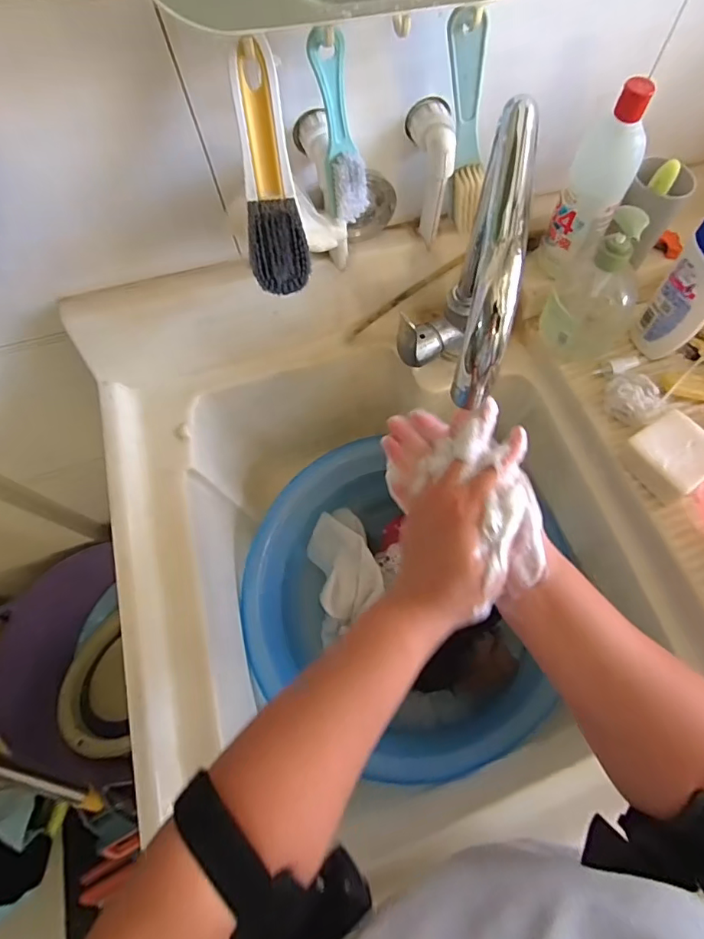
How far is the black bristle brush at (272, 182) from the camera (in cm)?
38.3
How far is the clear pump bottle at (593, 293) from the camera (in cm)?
50.9
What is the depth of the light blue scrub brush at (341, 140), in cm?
40.0
